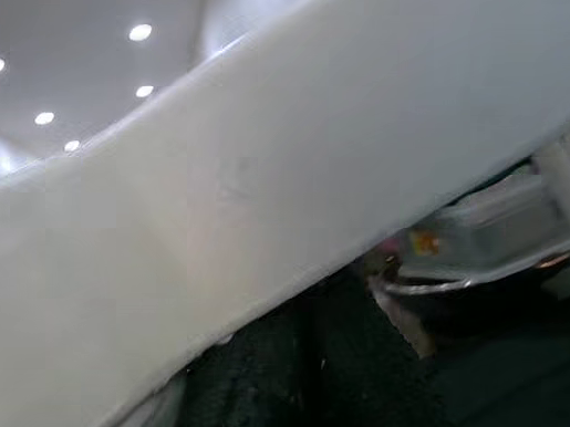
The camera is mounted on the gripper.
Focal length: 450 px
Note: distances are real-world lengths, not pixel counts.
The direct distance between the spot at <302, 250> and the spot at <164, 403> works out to 2.8 cm.
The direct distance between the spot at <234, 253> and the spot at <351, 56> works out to 3.5 cm.
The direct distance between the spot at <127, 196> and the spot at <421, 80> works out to 4.7 cm.
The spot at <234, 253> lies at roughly 6.6 cm from the camera.
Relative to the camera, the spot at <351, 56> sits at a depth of 6.9 cm.
